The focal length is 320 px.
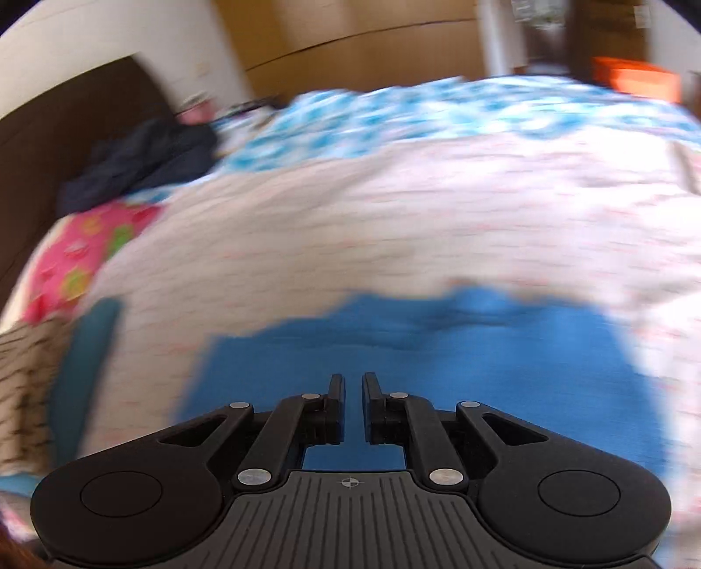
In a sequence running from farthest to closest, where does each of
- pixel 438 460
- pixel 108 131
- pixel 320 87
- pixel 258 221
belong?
pixel 320 87 → pixel 108 131 → pixel 258 221 → pixel 438 460

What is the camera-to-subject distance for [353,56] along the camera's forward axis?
167.1 centimetres

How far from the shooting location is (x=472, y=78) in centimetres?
166.7

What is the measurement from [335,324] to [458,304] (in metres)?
0.099

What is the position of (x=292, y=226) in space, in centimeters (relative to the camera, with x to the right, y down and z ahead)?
(-7.6, -9.9, 41.6)

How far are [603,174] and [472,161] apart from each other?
0.198 meters

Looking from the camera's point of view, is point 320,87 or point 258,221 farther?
point 320,87

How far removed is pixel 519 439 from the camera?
6.8 cm

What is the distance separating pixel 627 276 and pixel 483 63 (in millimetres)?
2118

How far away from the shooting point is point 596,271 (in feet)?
0.805

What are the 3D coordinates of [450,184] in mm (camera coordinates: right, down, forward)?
(126, -150, 384)

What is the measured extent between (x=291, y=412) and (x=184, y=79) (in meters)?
1.993

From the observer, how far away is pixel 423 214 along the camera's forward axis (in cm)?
36.2

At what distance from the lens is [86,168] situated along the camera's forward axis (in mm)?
583

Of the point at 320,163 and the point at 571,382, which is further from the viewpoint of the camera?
the point at 320,163

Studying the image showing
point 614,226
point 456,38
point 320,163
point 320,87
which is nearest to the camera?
point 614,226

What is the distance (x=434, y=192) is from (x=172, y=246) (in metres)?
0.415

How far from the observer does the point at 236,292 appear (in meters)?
0.361

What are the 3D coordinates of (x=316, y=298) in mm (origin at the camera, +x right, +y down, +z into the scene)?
(-34, -4, 320)

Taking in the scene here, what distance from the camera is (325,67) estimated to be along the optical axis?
174.6 centimetres

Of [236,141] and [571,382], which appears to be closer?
[571,382]

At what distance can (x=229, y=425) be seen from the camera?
7.4 centimetres

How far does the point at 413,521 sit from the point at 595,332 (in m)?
0.224
